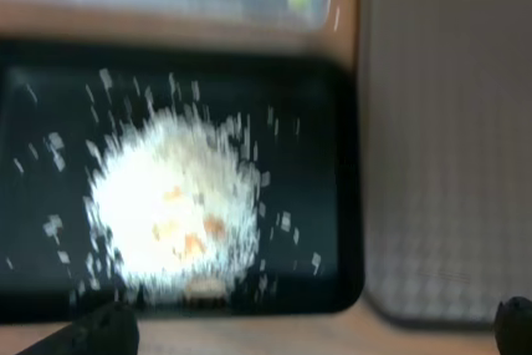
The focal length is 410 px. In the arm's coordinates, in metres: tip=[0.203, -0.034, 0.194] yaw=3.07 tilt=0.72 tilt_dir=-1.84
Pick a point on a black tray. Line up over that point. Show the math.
Black tray: at (19, 100)
Spot straight below the gripper: (262, 291)
Gap right in the image ≈ -0.185 m
Gap up in the image ≈ 0.134 m
Image right, in the arm's axes = (cos(yaw), sin(yaw)) = (cos(3.07), sin(3.07)) = (-0.997, 0.072)
Image up, in the arm's axes = (-sin(yaw), cos(yaw)) = (-0.072, -0.997)
Move = gap right · image right + gap up · image up = -0.185 · (-0.997, 0.072) + 0.134 · (-0.072, -0.997) = (0.175, -0.147) m
Goal = tip + move = (0.203, -0.034) + (0.175, -0.147) = (0.378, -0.181) m
Distance to move = √(0.175² + (-0.147)²) = 0.229 m
Lined up already (within 0.02 m)? 0.229 ≥ 0.02, so no
